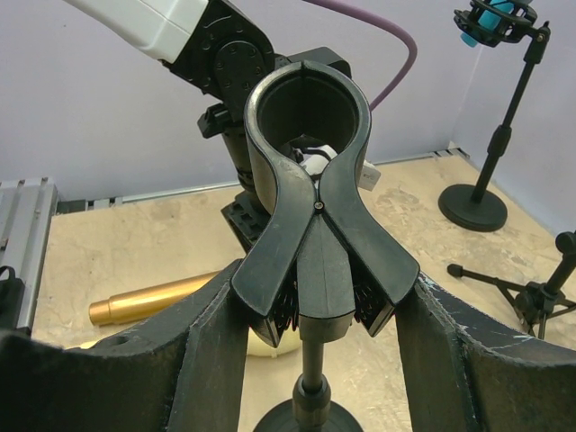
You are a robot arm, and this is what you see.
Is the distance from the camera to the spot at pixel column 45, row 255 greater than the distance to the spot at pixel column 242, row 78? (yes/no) Yes
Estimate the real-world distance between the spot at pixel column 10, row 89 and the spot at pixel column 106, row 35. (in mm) About 143mm apart.
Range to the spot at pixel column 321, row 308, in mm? It's roughly 98mm from the lens.
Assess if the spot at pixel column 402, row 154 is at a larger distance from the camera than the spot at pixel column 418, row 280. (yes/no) Yes
